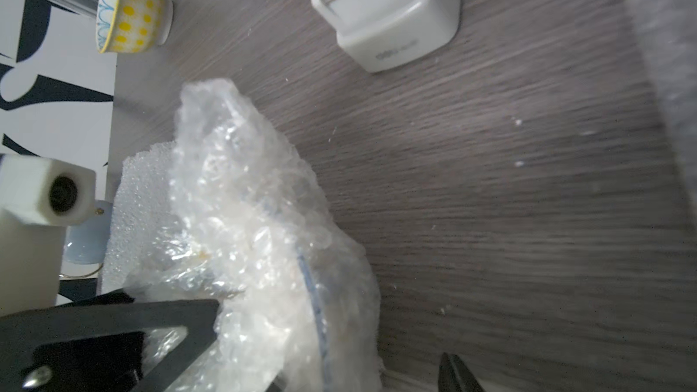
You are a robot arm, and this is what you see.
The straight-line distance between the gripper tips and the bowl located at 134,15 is 17 inches.
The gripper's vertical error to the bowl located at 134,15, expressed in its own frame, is 5 inches up.
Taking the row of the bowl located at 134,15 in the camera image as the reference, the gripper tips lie below it.
